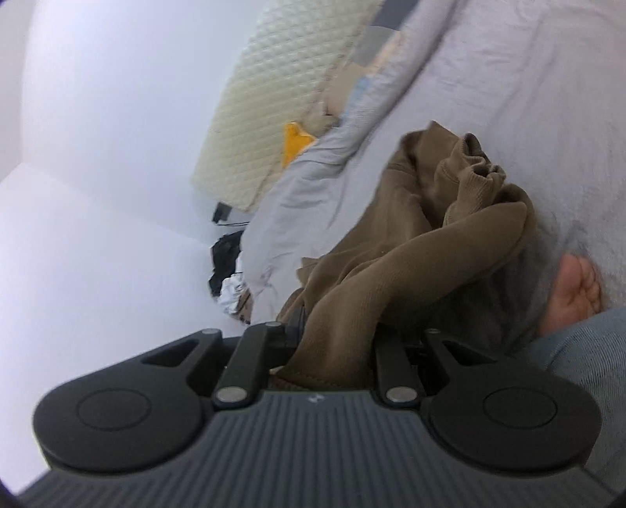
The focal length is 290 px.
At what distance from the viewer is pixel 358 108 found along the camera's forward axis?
699 mm

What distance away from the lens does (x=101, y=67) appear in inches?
35.59

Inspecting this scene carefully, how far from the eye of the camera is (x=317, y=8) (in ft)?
2.60

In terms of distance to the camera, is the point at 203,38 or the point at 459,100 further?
the point at 203,38

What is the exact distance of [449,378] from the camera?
0.203 ft

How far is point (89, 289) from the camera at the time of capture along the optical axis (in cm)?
120.0

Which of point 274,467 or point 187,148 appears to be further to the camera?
point 187,148

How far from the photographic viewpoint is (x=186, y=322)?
1449mm

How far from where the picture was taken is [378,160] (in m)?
0.65

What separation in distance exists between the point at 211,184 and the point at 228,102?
1.458 feet

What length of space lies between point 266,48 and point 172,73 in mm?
471

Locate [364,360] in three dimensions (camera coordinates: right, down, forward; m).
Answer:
(0.014, 0.034, 0.082)

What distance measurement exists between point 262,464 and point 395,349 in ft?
0.17

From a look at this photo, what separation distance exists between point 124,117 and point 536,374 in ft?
5.39

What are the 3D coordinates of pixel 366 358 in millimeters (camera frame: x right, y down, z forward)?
(14, 34, 82)

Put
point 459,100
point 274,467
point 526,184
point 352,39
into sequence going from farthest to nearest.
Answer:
point 352,39, point 459,100, point 526,184, point 274,467

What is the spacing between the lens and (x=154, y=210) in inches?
60.33
